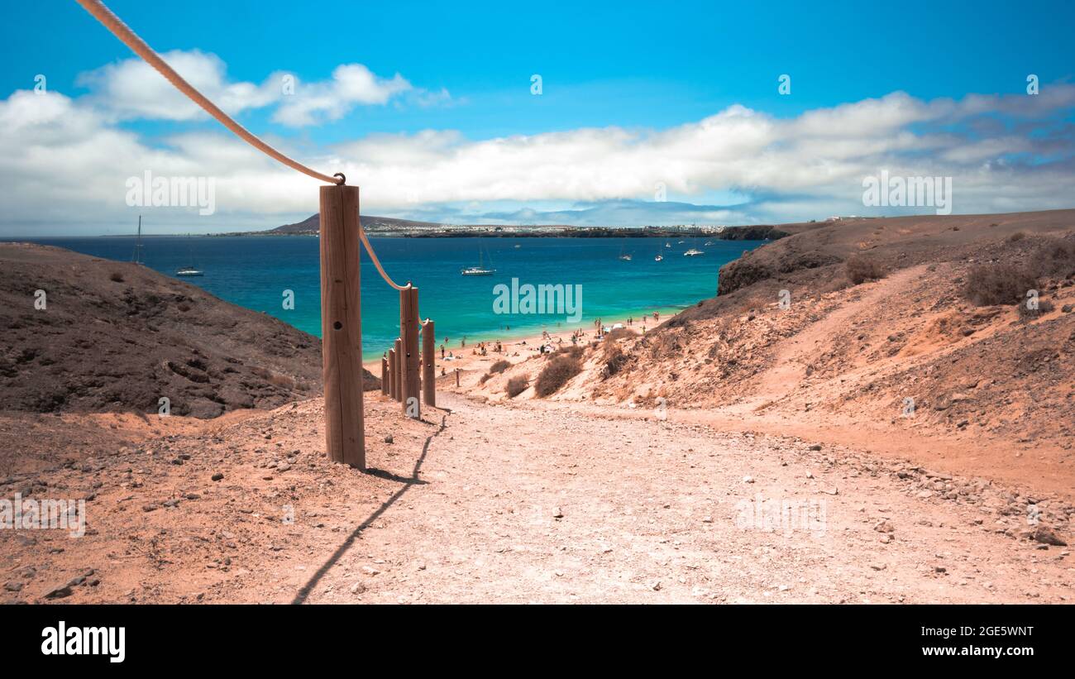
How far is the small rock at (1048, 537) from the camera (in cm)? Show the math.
Edges: (1030, 536), (1068, 544)
Actual size ≈ 31.9 cm
Apparent size = √((1068 − 1030)² + (544 − 536)²) = 39 px
Focal length ≈ 680 px
Distance = focal length × actual size / apparent size = 680 × 31.9 / 39 = 556.2 cm
